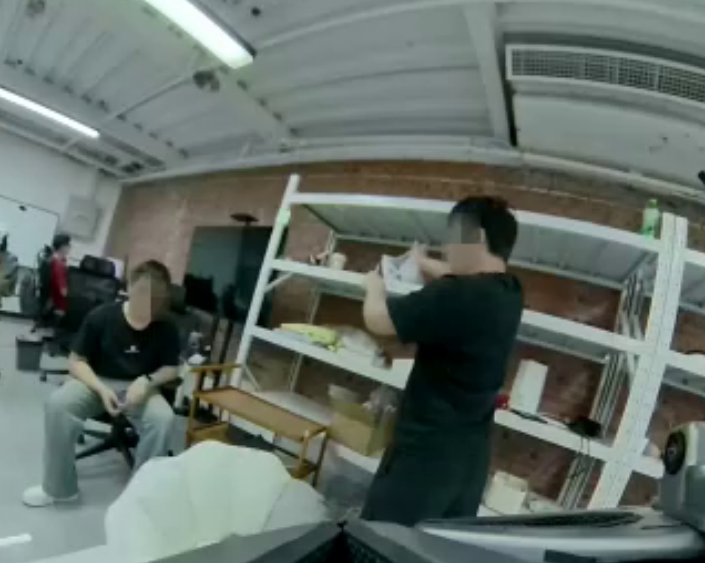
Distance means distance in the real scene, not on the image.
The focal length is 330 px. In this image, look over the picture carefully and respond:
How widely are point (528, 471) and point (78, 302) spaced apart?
3748 millimetres

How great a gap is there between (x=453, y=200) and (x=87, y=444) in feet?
9.733

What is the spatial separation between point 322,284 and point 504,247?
157.1 cm

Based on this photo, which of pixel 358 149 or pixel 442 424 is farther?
pixel 358 149

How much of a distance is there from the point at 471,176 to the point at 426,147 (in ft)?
1.240

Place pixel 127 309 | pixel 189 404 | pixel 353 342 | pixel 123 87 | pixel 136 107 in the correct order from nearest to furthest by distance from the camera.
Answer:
pixel 127 309 → pixel 353 342 → pixel 189 404 → pixel 123 87 → pixel 136 107

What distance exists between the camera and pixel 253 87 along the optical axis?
9.103ft

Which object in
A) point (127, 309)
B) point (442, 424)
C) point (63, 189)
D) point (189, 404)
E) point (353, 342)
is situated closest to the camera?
point (442, 424)

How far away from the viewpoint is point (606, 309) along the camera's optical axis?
173.2cm

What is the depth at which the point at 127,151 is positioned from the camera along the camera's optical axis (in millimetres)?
4180

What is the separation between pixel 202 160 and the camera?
3916mm

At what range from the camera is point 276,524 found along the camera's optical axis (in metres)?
1.026

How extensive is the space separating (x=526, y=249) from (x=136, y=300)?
6.825ft

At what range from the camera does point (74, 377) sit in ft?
4.193

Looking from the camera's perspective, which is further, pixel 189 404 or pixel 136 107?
pixel 136 107

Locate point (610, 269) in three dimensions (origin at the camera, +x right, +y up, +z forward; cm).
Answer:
(137.2, 12.4, 158.0)

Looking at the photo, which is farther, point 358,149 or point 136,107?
point 136,107

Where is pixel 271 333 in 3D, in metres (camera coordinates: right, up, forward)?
(-0.467, -0.292, 1.878)

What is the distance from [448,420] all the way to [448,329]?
0.281 meters

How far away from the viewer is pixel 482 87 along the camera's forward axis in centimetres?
215.5

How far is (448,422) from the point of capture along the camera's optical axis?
0.926m

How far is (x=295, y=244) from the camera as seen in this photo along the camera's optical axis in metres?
2.901

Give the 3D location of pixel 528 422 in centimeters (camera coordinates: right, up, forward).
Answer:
(71.4, -53.3, 116.9)
